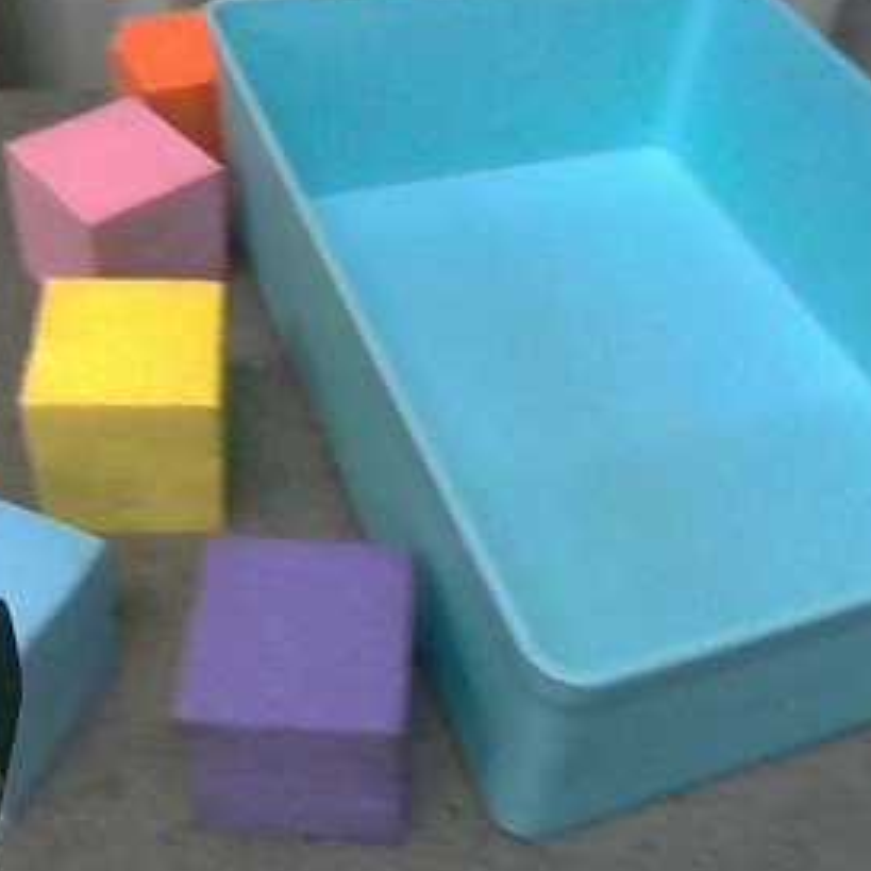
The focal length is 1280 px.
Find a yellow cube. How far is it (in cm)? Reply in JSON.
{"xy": [126, 406], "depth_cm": 37.7}
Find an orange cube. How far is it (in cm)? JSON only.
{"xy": [161, 55], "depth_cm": 54.0}
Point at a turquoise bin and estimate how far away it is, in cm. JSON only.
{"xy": [748, 429], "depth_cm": 48.7}
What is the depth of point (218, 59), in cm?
47.3
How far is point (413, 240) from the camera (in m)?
0.554
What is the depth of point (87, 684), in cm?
36.7
